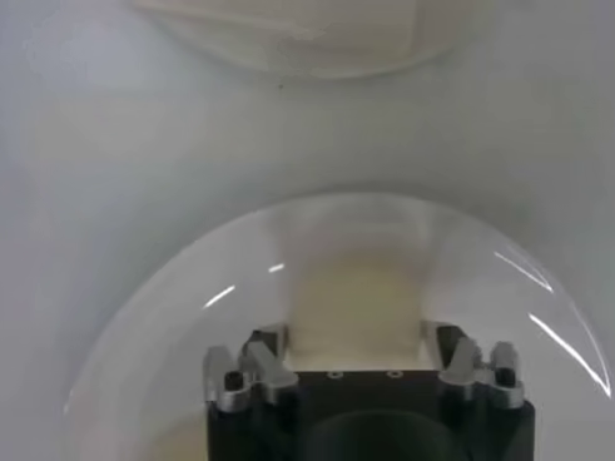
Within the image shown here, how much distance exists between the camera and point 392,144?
9.64 inches

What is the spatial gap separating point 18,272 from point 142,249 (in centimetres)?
6.9

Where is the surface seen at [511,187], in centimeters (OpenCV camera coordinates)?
(12.5, -2.7, 24.5)

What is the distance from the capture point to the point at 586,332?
23.1 cm

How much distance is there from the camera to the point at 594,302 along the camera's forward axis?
9.57 inches

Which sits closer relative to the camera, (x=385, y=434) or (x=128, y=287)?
(x=385, y=434)

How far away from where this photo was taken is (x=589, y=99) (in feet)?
0.811

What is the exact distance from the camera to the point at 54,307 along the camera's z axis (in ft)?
0.787

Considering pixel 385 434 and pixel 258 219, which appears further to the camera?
pixel 258 219

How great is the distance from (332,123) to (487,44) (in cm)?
10.9

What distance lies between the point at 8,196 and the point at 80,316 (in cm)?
7.9

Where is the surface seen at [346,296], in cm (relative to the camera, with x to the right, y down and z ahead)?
(2.2, 3.6, 22.7)

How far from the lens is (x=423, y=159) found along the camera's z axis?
0.245 metres

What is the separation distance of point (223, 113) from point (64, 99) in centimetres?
9.0

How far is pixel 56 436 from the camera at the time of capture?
0.778 feet

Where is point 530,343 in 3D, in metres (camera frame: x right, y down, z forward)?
(0.132, 0.067, 0.233)

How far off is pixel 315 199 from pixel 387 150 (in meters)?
0.057

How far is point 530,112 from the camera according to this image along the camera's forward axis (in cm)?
24.6

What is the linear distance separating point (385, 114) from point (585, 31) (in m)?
0.141

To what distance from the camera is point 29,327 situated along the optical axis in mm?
239
